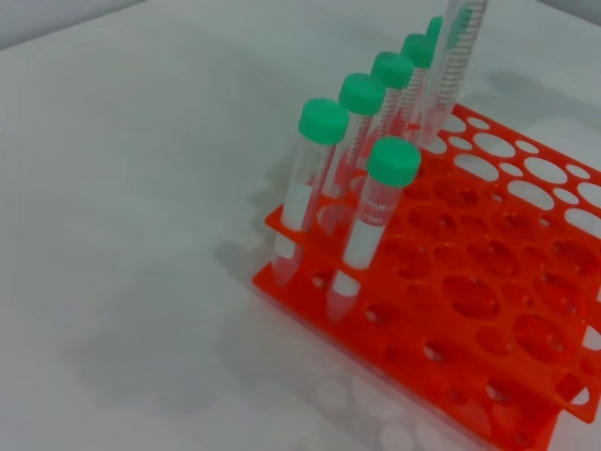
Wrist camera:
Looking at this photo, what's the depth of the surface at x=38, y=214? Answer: It's about 32.6 cm away.
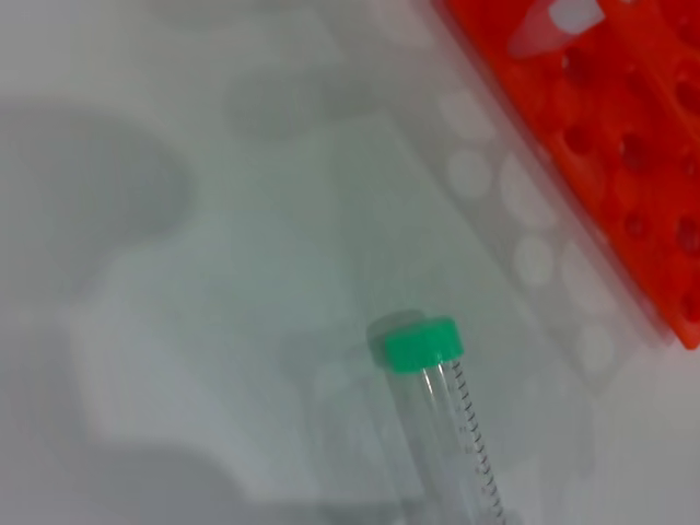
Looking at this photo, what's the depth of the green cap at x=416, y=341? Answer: It's about 18.6 cm away.
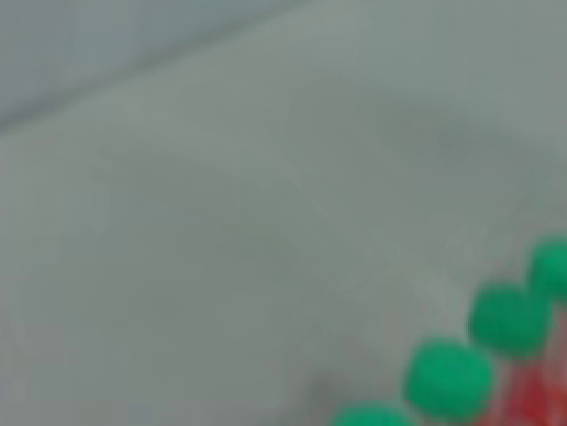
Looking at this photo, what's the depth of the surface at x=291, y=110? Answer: It's about 68.5 cm away.
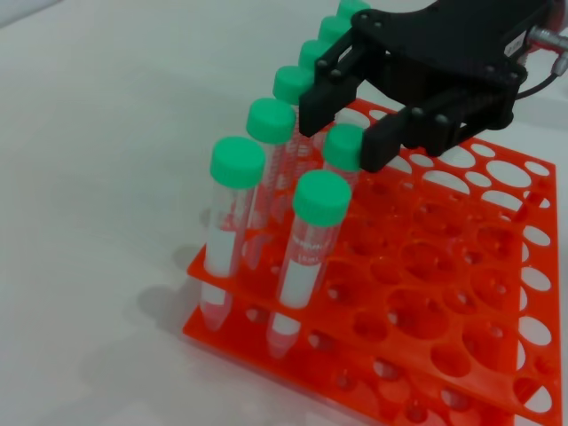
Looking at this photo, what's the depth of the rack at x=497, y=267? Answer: It's about 28.4 cm away.
